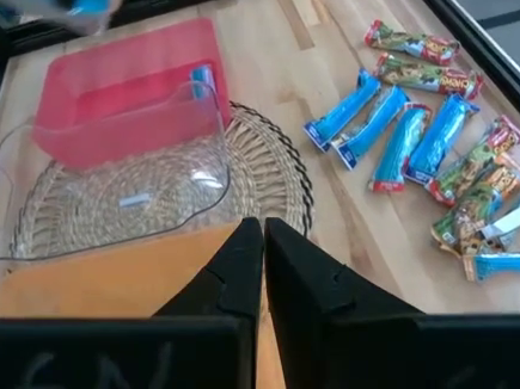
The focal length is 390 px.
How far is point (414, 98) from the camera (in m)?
0.495
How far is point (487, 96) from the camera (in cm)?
47.0
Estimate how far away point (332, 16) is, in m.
0.620
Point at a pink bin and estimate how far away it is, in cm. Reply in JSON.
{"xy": [89, 131], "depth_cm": 46.4}
